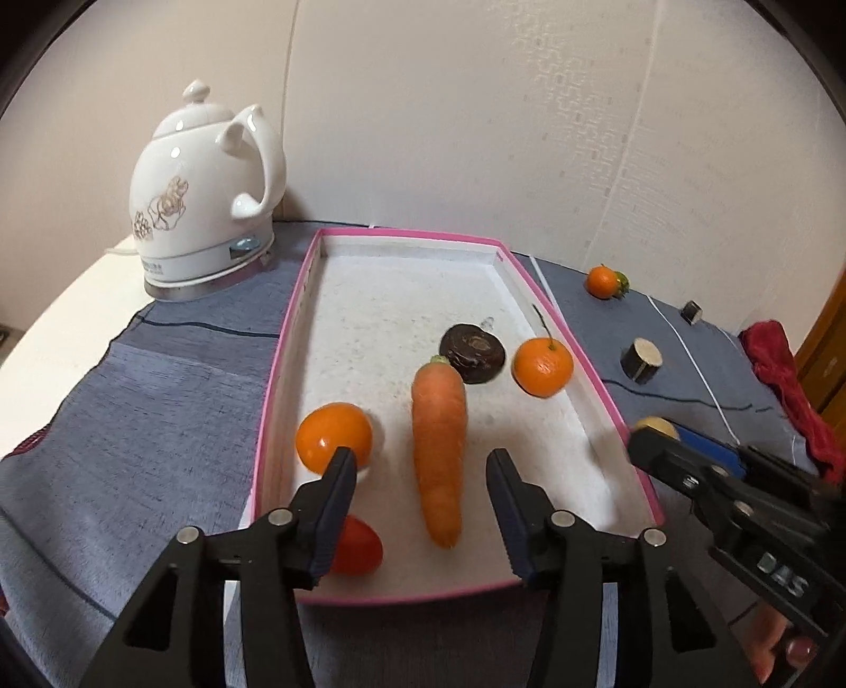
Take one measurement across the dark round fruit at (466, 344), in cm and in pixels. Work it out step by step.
Real size ~ 4.2 cm
Endpoints: (451, 326), (495, 377)
Size in the image = sqrt((495 - 451)**2 + (377 - 326)**2) = 67 px
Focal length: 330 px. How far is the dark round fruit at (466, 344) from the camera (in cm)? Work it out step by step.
Distance = focal length * real size / size in the image = 330 * 4.2 / 67 = 20.7 cm
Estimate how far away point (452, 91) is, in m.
0.24
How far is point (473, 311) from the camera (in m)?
0.26
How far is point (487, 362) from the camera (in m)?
0.19
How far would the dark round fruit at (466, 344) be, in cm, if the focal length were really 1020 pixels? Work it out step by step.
Distance = focal length * real size / size in the image = 1020 * 4.2 / 67 = 63.9 cm
